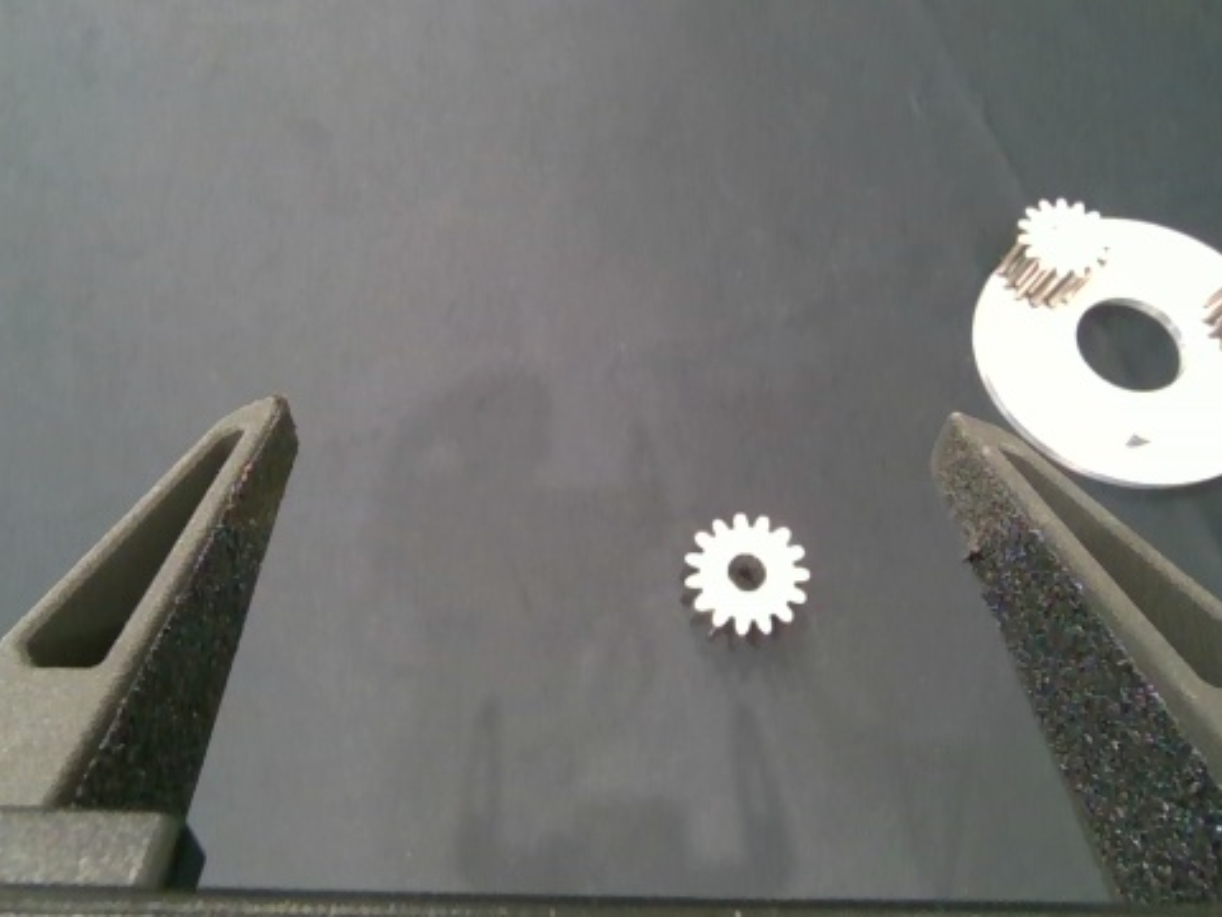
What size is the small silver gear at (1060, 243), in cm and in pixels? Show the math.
True span: about 5.0 cm
Edges: (1031, 303), (1080, 205)
Span in pixels = sqrt((1080 - 1031)^2 + (303 - 205)^2) = 110 px
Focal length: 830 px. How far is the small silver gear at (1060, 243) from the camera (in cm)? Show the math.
Distance = focal length * true span / span in pixels = 830 * 5.0 / 110 = 37.7 cm
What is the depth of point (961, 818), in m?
0.331
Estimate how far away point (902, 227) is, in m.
0.431
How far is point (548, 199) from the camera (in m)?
0.450
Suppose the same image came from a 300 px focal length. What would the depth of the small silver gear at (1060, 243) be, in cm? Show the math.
Distance = focal length * true span / span in pixels = 300 * 5.0 / 110 = 13.6 cm
